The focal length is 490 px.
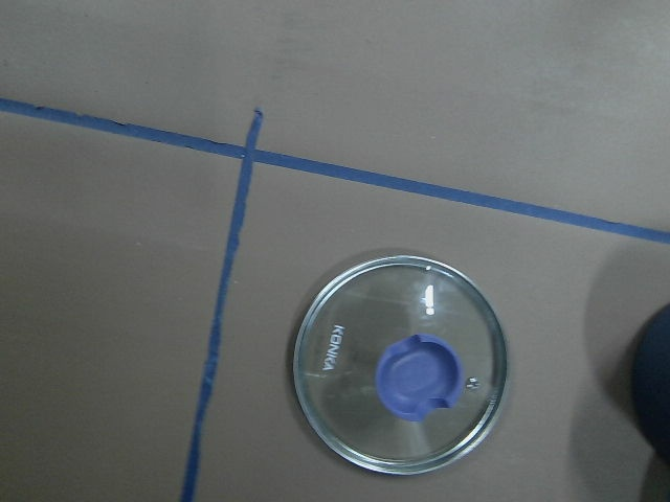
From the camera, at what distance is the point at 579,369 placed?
0.409 meters

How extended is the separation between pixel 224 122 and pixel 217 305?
0.146m

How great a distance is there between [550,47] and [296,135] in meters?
0.229

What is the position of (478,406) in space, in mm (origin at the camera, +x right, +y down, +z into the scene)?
(118, 126, 401)

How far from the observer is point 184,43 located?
38.8 centimetres

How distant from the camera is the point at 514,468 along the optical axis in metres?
0.402

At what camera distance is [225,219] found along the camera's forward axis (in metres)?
0.388

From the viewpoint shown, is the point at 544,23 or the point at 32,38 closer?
the point at 32,38

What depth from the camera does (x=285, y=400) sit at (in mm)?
389

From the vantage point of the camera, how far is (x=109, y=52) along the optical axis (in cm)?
38.3

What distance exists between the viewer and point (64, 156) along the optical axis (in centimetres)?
37.9

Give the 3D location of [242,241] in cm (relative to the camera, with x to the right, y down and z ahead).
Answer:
(-7.4, -1.0, 38.9)

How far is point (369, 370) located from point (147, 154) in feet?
0.811

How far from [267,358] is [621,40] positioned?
0.404m

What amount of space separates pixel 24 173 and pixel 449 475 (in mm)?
414

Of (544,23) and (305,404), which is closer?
(305,404)

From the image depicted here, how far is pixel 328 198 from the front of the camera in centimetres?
39.5

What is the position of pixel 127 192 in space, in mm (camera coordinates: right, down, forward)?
(-163, -48, 382)

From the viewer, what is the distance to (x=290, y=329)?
1.281 feet

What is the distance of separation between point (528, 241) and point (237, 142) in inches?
9.97
